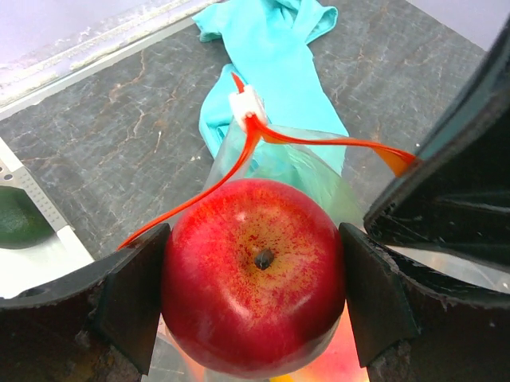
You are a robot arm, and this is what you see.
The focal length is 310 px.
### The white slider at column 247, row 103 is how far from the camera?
0.111 m.

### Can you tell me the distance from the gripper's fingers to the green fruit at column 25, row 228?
0.260 m.

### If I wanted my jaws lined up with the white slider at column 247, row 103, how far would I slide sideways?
Left: 0.002 m.

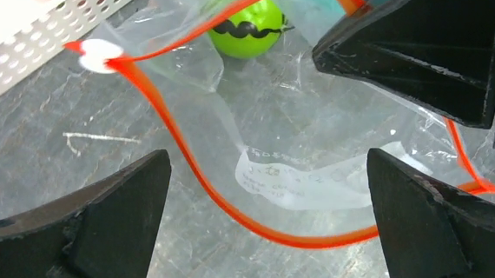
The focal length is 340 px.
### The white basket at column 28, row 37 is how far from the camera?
0.266 m.

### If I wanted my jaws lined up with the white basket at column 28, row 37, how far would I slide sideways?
Left: 0.190 m.

